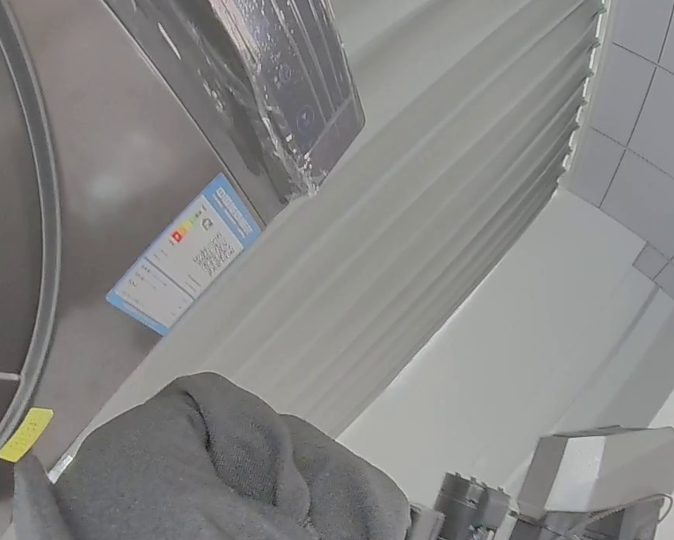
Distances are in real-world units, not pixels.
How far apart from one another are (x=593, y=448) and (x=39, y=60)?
0.423 meters

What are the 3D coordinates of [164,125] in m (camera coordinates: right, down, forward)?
(-0.090, -0.083, 0.211)

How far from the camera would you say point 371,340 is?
1.789 metres

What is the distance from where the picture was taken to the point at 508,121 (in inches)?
62.35

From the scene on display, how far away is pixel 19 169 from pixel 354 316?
142.9cm

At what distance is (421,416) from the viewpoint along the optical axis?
225.4 centimetres

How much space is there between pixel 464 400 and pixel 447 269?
0.814 m

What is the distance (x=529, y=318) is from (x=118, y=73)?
2600 mm

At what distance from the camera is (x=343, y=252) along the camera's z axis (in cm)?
126.1

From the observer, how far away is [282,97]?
0.836ft

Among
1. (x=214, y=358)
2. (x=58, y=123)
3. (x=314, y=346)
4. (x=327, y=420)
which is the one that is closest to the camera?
(x=58, y=123)

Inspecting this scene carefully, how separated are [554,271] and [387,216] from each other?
172.3 centimetres

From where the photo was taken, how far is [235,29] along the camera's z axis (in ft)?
0.677

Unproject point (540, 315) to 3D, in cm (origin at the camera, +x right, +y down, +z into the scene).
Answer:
(125.5, 22.4, 241.5)

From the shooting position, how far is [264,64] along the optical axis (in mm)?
232

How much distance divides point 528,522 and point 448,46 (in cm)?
114.2

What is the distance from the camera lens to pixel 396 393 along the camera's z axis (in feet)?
7.659

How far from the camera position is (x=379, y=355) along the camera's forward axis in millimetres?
1990

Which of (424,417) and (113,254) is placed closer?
(113,254)

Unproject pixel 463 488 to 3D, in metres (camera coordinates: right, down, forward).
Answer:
(0.101, 0.156, 0.271)

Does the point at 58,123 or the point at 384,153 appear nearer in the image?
the point at 58,123

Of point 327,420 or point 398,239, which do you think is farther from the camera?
point 327,420

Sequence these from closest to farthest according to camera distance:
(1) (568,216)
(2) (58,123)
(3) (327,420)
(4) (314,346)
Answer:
1. (2) (58,123)
2. (4) (314,346)
3. (3) (327,420)
4. (1) (568,216)
